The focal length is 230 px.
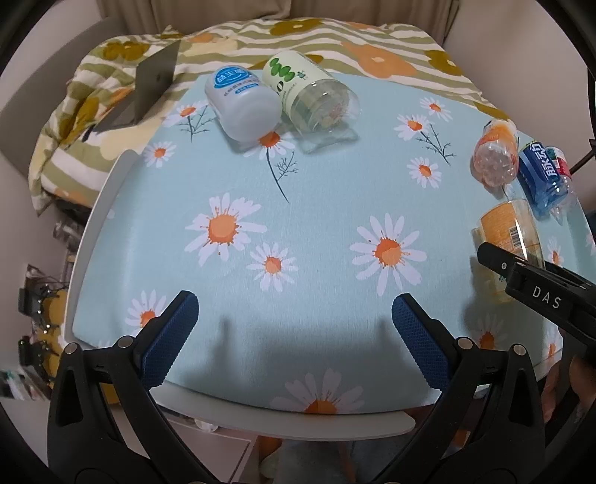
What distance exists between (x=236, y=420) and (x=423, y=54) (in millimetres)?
1261

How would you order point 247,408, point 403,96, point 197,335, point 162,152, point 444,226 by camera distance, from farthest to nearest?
1. point 403,96
2. point 162,152
3. point 444,226
4. point 197,335
5. point 247,408

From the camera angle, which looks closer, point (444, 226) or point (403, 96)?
point (444, 226)

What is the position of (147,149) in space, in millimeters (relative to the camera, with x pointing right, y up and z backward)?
(-171, 90, -212)

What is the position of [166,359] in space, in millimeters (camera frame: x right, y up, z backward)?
(-52, -53, -70)

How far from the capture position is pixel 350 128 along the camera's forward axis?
0.737ft

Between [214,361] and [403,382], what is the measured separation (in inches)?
5.33

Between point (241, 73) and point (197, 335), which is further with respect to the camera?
point (241, 73)

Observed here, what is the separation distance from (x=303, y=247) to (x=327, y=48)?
2.516ft

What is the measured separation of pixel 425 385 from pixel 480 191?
0.21 metres

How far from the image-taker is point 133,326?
0.14 m

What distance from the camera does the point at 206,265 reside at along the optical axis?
0.17 m

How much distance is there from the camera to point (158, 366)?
0.207ft

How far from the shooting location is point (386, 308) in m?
0.15

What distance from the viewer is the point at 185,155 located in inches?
8.41

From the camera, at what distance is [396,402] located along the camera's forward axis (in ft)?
0.38

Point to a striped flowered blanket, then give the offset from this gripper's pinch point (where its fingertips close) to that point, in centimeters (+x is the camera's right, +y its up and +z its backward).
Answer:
[372, 56], offset (28.8, 68.1, -52.0)

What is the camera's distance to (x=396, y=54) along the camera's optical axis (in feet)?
2.22
